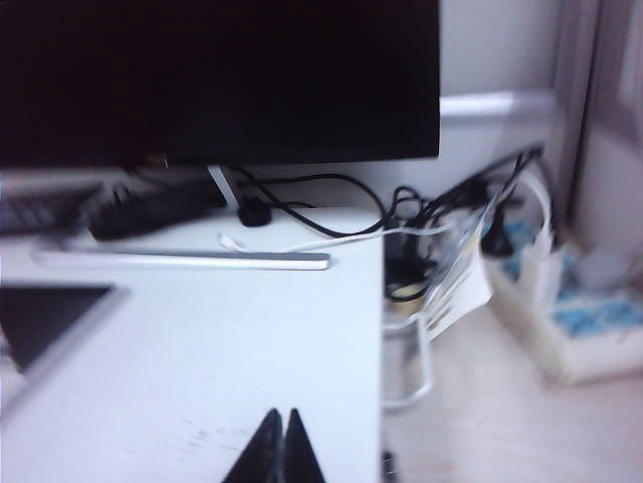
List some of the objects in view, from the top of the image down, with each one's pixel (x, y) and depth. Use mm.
- black monitor: [164, 83], 416 mm
- silver metal bar: [219, 176], 491 mm
- black cable: [259, 184], 563 mm
- black cable: [416, 196], 589 mm
- black keyboard: [38, 212], 529 mm
- white cable: [223, 239], 468 mm
- black power plug: [496, 243], 457 mm
- silver metal bar: [52, 257], 461 mm
- white power strip: [565, 358], 332 mm

